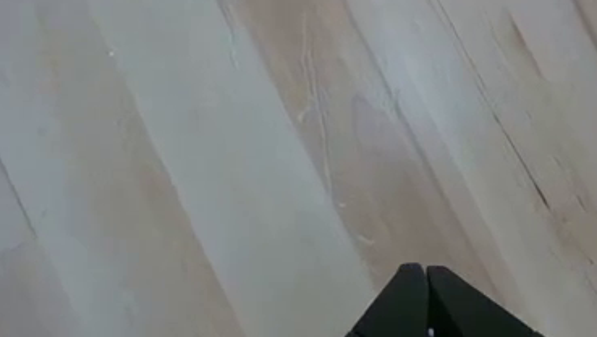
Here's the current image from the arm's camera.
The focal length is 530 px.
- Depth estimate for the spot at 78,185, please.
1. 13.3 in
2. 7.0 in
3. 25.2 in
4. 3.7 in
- 2
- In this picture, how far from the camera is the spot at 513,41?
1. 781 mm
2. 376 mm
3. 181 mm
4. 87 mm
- 3
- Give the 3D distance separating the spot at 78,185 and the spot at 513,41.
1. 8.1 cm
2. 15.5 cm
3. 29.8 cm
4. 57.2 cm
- 2
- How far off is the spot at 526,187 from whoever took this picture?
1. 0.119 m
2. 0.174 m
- 2
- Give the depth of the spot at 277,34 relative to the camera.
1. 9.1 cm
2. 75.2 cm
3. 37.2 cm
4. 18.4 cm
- 4
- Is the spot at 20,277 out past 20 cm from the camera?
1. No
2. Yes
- 1
